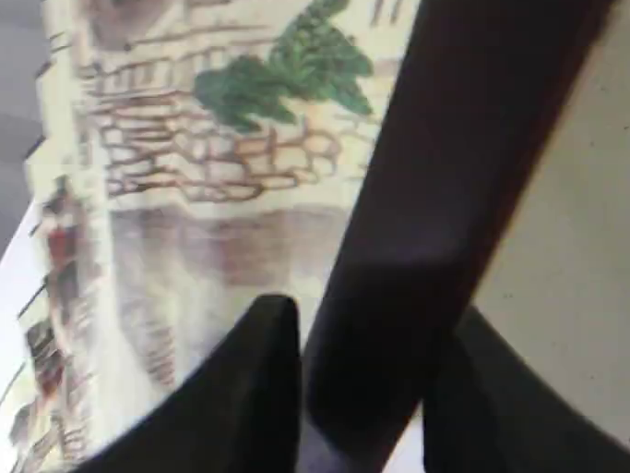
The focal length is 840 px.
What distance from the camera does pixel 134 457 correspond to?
7.6cm

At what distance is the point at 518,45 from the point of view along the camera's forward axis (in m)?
0.076

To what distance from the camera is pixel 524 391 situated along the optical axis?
0.288 feet

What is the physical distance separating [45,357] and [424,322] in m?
0.420

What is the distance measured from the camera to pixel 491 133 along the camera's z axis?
3.21 inches

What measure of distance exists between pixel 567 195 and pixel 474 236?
12.3cm

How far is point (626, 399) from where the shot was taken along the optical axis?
0.191 meters

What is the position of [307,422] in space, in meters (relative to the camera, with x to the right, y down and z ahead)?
(-0.001, 0.025, 0.118)

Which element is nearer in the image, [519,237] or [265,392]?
[265,392]

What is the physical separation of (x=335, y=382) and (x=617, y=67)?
122 mm

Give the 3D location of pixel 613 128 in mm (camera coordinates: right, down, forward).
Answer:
(70, -25, 192)

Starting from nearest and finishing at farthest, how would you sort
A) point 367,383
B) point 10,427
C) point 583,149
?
point 367,383 < point 583,149 < point 10,427

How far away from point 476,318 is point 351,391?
0.019 m

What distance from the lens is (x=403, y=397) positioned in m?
0.107

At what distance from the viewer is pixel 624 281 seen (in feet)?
0.628

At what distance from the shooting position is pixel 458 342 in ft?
0.328

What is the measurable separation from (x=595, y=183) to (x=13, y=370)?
0.438m

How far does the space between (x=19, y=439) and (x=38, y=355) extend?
6.2 centimetres

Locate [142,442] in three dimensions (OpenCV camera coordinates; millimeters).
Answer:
(-16, 19, 80)

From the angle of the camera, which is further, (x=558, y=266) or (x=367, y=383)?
(x=558, y=266)

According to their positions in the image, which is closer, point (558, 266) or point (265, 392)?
point (265, 392)

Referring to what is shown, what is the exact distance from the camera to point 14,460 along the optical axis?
52.9cm

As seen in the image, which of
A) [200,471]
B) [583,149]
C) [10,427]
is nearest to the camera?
[200,471]
